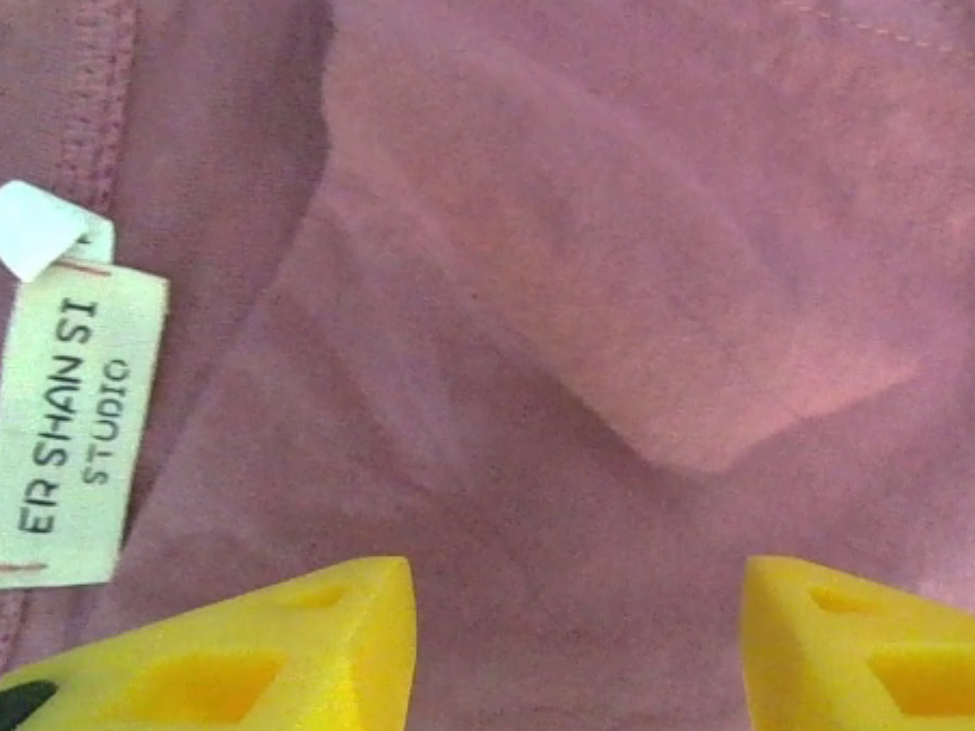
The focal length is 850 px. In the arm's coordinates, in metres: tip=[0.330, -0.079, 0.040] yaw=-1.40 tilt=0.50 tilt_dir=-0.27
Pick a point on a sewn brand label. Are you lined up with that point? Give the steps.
Sewn brand label: at (65, 425)
Spot straight below the gripper: (534, 537)
Gap right in the picture ≈ -0.060 m
Gap up in the picture ≈ 0.018 m
Picture right, in the arm's axes = (cos(yaw), sin(yaw)) = (cos(-1.40), sin(-1.40)) = (0.170, -0.985)
Picture up, in the arm's axes = (-sin(yaw), cos(yaw)) = (0.985, 0.170)
Move = gap right × picture right + gap up × picture up = -0.060 × (0.170, -0.985) + 0.018 × (0.985, 0.170) = (0.008, 0.062) m
New position = tip + move = (0.330, -0.079) + (0.008, 0.062) = (0.338, -0.017) m
Length of the move = √(0.008² + 0.062²) = 0.063 m
Lined up (within 0.02 m)? 0.063 ≥ 0.02, so no
